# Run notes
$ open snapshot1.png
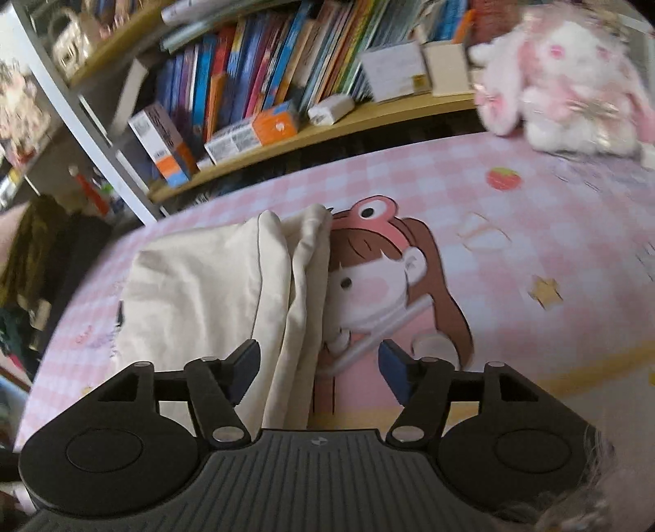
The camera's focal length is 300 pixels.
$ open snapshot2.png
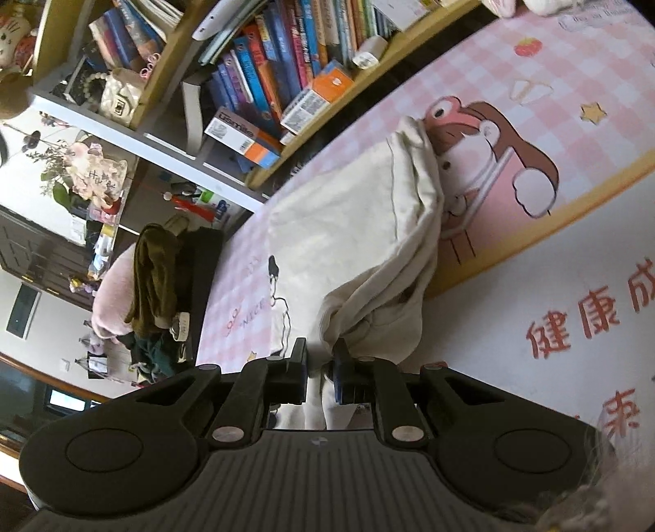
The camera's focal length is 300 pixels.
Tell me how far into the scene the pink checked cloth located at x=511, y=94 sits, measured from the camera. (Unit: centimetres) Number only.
21.8
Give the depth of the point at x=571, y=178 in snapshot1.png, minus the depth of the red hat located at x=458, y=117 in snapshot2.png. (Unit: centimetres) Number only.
-5.1
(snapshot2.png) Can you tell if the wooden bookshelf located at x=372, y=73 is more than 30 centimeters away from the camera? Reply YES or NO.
YES.
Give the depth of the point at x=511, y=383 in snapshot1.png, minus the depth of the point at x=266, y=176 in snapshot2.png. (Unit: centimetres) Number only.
-51.7
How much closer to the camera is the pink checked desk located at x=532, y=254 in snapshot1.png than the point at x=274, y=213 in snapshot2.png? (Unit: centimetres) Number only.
24.8
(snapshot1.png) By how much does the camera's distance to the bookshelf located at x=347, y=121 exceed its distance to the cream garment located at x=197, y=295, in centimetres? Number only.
10.8
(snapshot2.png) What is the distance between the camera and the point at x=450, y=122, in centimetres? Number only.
27.8
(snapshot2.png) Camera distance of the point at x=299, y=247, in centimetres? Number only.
36.0
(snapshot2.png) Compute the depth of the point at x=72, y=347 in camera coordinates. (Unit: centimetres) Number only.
184.8
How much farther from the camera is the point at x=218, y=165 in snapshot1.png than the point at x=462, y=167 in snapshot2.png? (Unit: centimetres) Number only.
20.1
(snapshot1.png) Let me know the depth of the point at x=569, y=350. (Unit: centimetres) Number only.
13.9
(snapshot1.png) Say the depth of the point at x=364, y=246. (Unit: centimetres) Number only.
26.9
